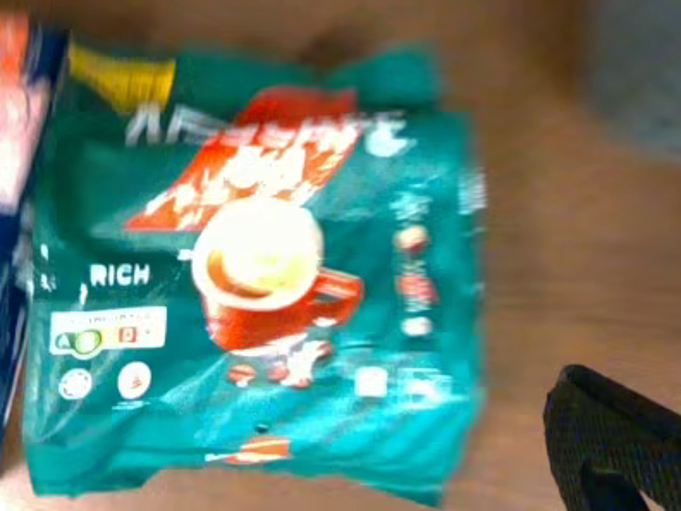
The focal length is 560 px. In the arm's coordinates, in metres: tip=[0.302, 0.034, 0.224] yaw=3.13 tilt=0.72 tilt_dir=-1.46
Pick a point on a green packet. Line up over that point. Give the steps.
Green packet: pixel (260, 193)
Spot straight below the gripper: (313, 370)
Gap right in the image ≈ -0.023 m
Gap up in the image ≈ 0.077 m
Image right, in the arm's axes = (cos(yaw), sin(yaw)) = (cos(3.13), sin(3.13)) = (-1.000, 0.012)
Image up, in the arm's axes = (-sin(yaw), cos(yaw)) = (-0.012, -1.000)
Move = gap right × image right + gap up × image up = -0.023 × (-1.000, 0.012) + 0.077 × (-0.012, -1.000) = (0.022, -0.077) m
New position = tip + move = (0.302, 0.034) + (0.022, -0.077) = (0.324, -0.043) m
Length of the move = √(0.022² + (-0.077)²) = 0.080 m
Lined up before the move (within 0.02 m)? 0.080 ≥ 0.02, so no
